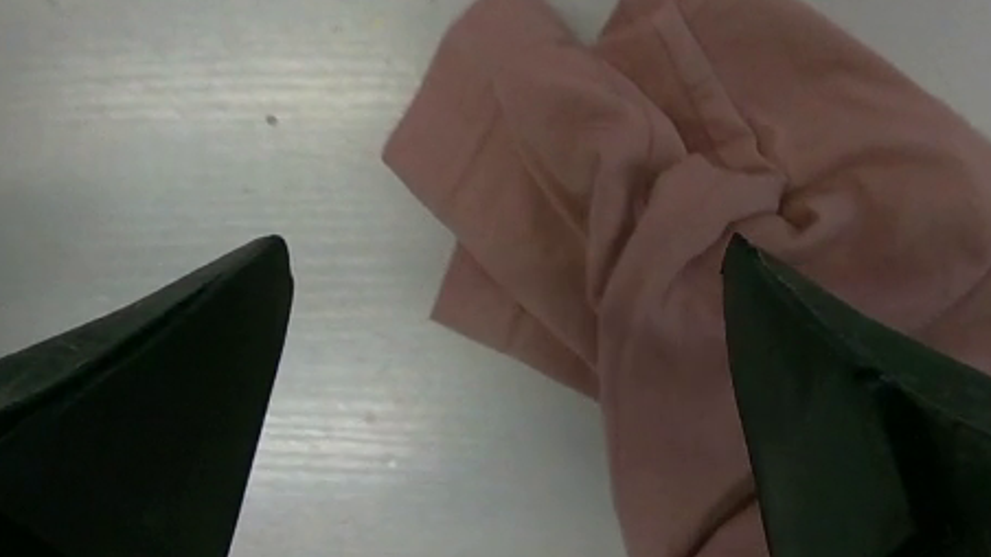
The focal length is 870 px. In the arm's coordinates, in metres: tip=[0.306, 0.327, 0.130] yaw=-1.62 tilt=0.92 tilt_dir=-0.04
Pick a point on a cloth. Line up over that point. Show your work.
Cloth: at (595, 172)
Going straight down, the gripper lands at: (520, 236)
Error right in the image: about 0.021 m
Error up in the image: about 0.018 m
Image right, in the arm's axes = (cos(yaw), sin(yaw)) = (cos(-1.62), sin(-1.62)) = (-0.049, -0.999)
Image up, in the arm's axes = (-sin(yaw), cos(yaw)) = (0.999, -0.049)
Move = error right * image right + error up * image up = 0.021 * (-0.049, -0.999) + 0.018 * (0.999, -0.049) = (0.017, -0.022) m
New position = tip + move = (0.306, 0.327) + (0.017, -0.022) = (0.323, 0.305) m
Length of the move = sqrt(0.017^2 + (-0.022)^2) = 0.028 m
Already lined up (within 0.02 m)? 0.028 >= 0.02, so no
